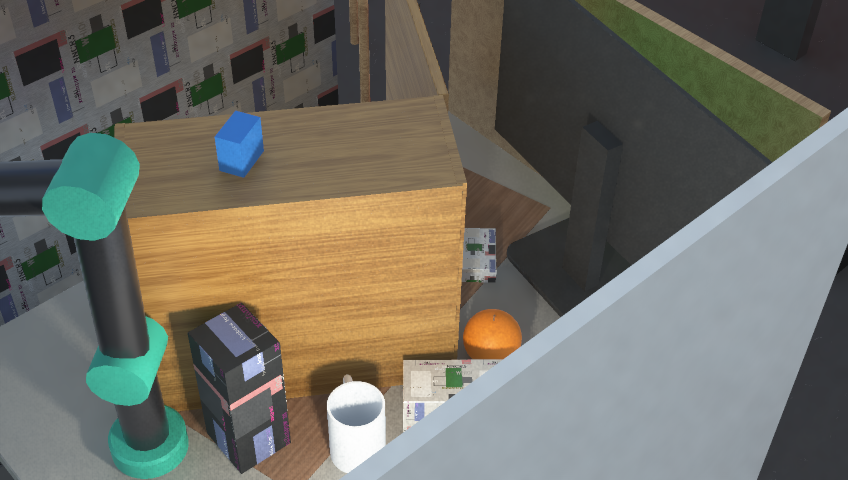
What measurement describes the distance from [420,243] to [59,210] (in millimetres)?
434

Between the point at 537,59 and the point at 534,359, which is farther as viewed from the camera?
the point at 537,59

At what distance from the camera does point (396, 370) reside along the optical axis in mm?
1581

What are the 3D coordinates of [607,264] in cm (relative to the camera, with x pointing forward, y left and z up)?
(175.6, -27.2, -3.6)

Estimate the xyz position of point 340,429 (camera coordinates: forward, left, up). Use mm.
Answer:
(1442, 102, -231)

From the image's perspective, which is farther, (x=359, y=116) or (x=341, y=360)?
(x=341, y=360)

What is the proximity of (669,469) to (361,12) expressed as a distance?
6.415 feet

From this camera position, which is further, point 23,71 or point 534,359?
point 23,71

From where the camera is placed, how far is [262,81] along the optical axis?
2139 mm

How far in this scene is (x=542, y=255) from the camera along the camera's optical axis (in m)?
1.767

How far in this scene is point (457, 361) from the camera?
5.062ft

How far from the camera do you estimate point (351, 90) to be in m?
3.544

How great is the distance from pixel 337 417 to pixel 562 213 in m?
0.541

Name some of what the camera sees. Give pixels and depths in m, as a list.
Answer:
- box (479, 255): 1.740 m
- block (239, 144): 1.328 m

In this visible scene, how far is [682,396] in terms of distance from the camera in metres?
1.376

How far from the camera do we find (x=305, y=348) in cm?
151.9

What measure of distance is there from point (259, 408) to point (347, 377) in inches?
4.89

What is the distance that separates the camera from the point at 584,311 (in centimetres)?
107.2
